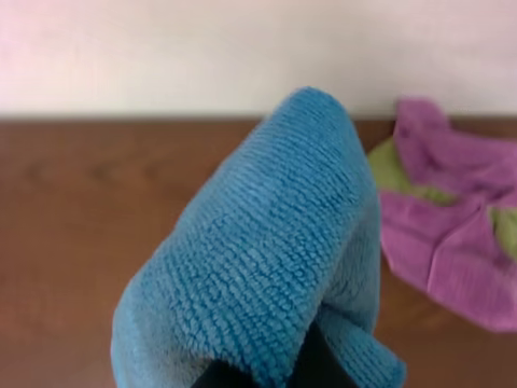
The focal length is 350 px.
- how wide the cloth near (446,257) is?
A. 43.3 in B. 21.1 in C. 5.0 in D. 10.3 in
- C
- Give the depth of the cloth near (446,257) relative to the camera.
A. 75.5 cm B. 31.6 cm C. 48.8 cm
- C
